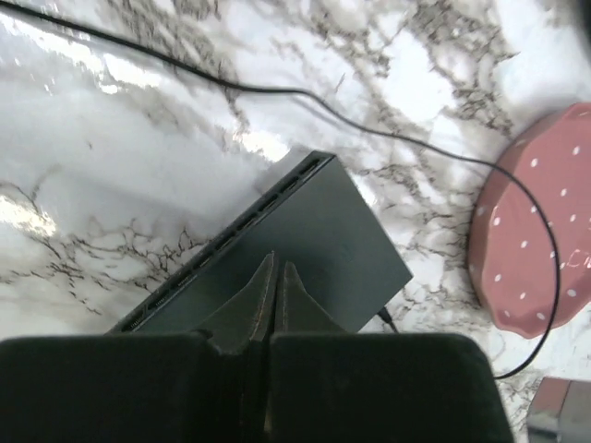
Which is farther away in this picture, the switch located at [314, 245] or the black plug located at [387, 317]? The black plug.
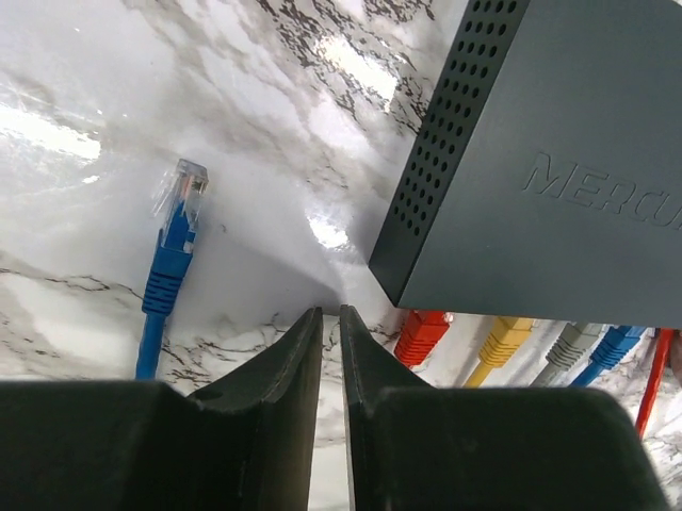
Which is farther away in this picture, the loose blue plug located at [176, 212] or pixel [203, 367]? Pixel [203, 367].
